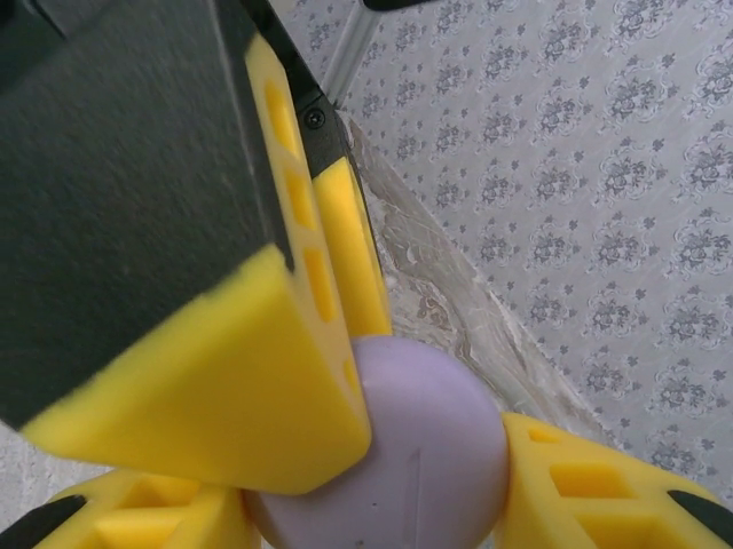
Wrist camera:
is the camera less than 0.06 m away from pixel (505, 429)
No.
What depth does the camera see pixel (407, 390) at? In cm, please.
The camera is 7.1 cm from pixel (407, 390).
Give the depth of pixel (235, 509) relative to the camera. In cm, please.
I'd estimate 6.0 cm.
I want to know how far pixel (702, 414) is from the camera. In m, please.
I'd say 0.512 m.
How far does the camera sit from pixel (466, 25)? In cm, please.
It's 64.1 cm away.
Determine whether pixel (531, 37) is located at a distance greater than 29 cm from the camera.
Yes.
